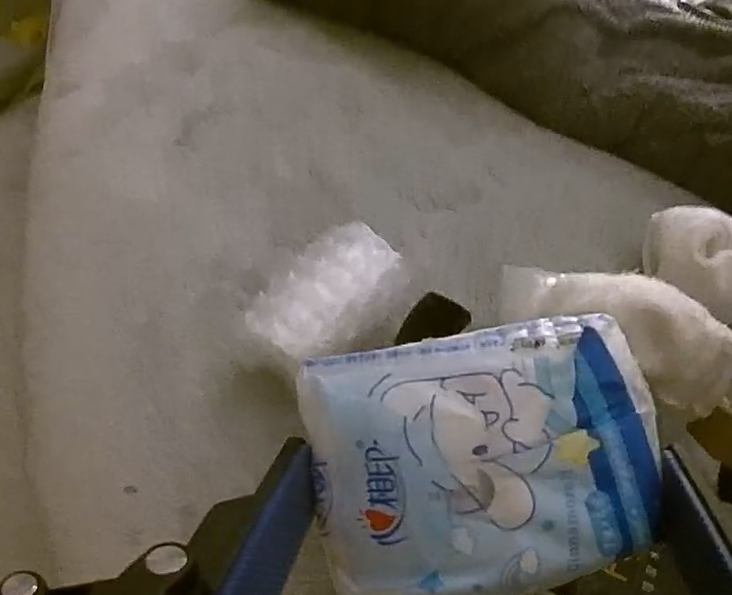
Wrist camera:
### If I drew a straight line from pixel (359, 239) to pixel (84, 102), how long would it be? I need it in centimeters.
My estimate is 24.6 centimeters.

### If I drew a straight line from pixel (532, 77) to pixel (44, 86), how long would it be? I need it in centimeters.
My estimate is 37.4 centimeters.

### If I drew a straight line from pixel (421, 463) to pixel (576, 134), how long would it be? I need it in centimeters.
My estimate is 29.7 centimeters.

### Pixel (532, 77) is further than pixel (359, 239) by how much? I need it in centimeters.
My estimate is 14.4 centimeters.

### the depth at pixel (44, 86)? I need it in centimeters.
37.5 centimeters, roughly.

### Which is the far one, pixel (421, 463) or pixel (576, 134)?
My answer is pixel (576, 134).

